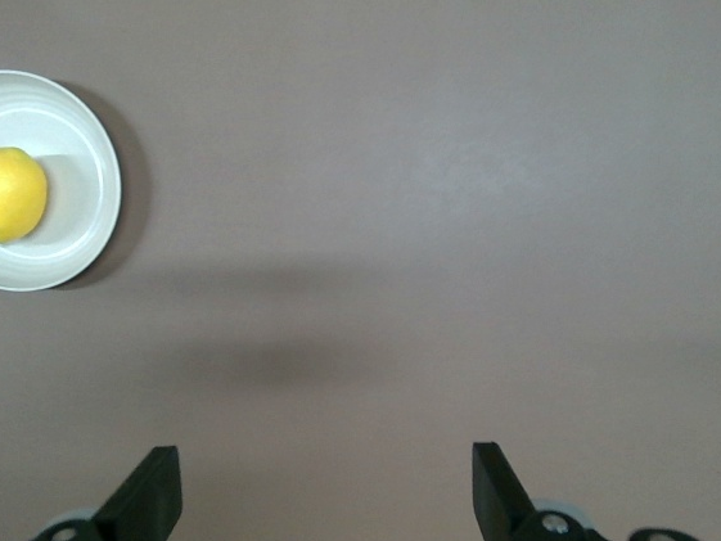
Input: What depth would a depth sensor at the camera report for the lemon near x=1, y=194, in inches? Tell me briefly.
Output: Approximately 16.3 in.
Input: Looking at this photo, what's the depth of the point at x=657, y=213, in inches? Tell me briefly.
Output: It's 17.8 in away.
Input: need distance the lemon near x=1, y=194 to the point at x=657, y=213
In inches, please. Tell me briefly.
Output: approx 22.6 in
